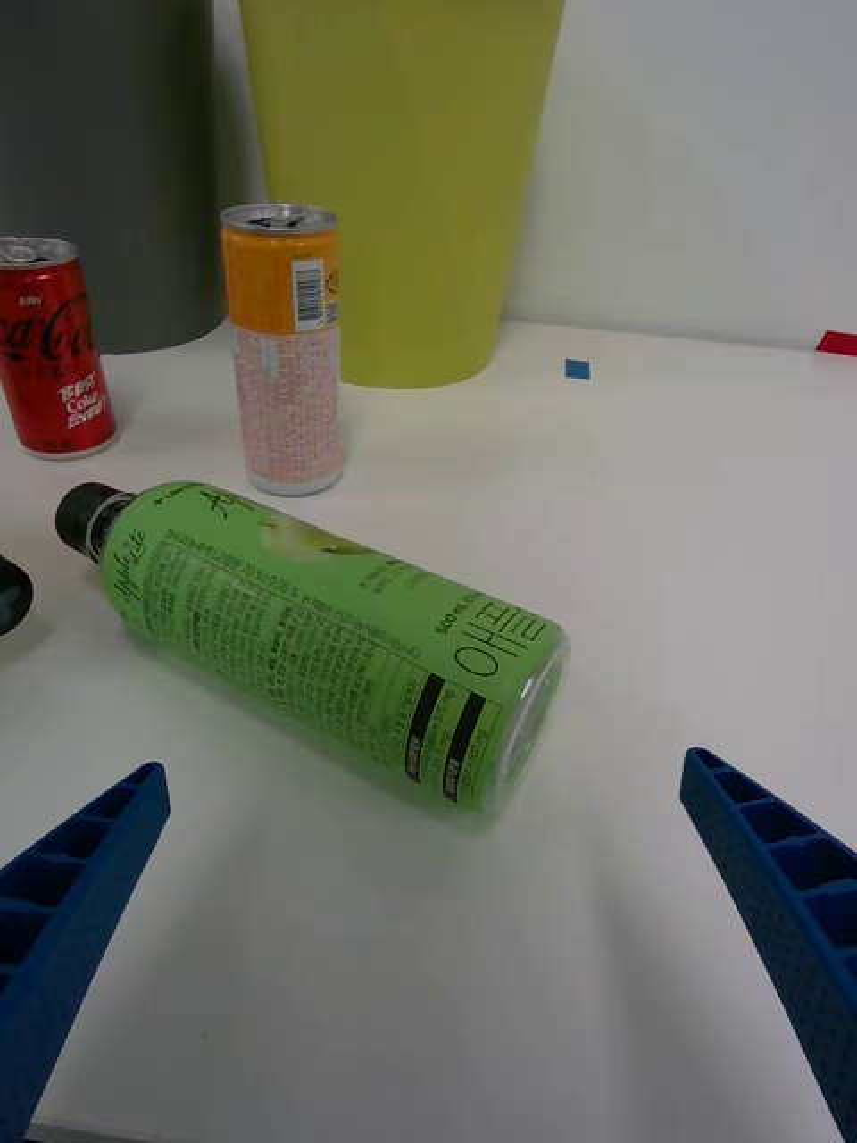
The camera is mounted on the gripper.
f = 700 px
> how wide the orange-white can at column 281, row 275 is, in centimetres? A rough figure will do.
Around 5 centimetres across.
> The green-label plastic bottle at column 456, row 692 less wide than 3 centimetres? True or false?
False.
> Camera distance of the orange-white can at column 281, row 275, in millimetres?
301 millimetres.
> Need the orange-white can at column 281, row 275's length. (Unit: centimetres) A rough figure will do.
Roughly 14 centimetres at its longest.
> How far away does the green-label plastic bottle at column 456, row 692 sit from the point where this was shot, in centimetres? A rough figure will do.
Roughly 20 centimetres from the viewpoint.
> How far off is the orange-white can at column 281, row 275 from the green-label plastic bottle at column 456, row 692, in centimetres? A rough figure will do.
Somewhere around 21 centimetres.
